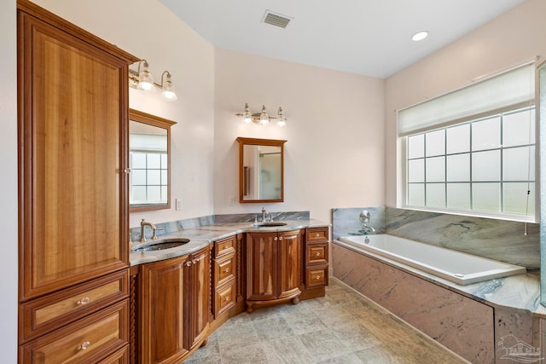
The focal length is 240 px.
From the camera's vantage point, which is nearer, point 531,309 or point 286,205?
point 531,309

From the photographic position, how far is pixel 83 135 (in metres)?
1.15

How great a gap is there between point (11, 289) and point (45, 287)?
5.1 inches

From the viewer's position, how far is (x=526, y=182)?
216 cm

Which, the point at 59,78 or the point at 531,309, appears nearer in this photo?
the point at 59,78

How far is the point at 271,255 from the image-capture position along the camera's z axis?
2.41 m

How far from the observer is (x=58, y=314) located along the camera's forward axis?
1.05m

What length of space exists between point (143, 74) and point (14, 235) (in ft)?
4.40

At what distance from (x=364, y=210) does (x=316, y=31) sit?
239 cm

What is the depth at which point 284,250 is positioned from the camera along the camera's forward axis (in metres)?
2.45

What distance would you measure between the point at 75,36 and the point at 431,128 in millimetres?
3490

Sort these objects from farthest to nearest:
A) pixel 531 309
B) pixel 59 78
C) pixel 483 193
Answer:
pixel 483 193 > pixel 531 309 > pixel 59 78

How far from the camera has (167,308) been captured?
1.56 metres

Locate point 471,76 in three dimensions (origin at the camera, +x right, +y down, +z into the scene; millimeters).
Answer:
(2102, -1121, 2508)

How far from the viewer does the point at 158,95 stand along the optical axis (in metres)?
2.12

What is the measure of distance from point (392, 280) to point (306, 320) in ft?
3.06

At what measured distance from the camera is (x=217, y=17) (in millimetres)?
2271

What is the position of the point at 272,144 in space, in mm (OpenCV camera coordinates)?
(-5, -471, 2969)

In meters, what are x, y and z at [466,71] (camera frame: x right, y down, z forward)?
(2.09, -1.20, 2.55)

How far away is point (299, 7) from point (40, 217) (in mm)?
2415

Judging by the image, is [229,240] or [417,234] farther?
[417,234]

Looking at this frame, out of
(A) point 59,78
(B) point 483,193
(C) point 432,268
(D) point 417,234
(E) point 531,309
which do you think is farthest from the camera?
(D) point 417,234

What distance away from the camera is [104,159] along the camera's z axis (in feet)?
4.09
